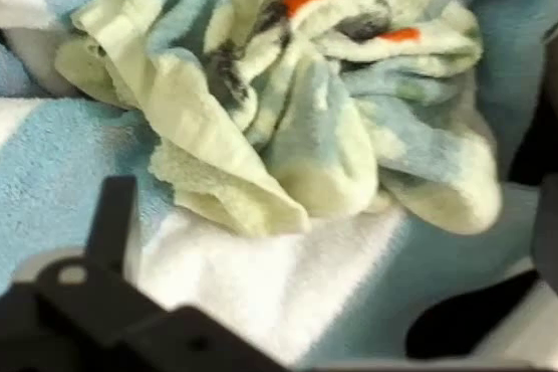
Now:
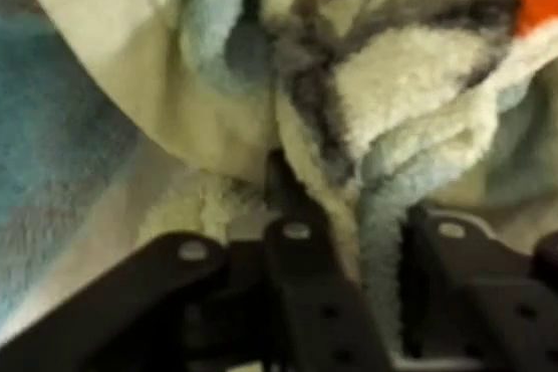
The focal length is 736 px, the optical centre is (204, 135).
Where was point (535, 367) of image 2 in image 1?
on the gripper
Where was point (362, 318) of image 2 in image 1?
on the gripper
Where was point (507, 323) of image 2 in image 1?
on the gripper
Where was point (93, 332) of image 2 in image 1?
on the gripper
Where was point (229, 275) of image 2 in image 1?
on the gripper
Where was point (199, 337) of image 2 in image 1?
on the gripper
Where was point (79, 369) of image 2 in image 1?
on the gripper
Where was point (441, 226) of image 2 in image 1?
on the gripper
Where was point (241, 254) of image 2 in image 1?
on the gripper
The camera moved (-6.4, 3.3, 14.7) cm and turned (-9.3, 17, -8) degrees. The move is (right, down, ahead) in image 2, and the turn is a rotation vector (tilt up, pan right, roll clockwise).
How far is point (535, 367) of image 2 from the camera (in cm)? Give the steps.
In image 1: it moves with the camera, so can't triangulate
Depth ≈ 8.7 cm
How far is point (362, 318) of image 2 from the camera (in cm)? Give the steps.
In image 1: it moves with the camera, so can't triangulate
Depth ≈ 9.7 cm
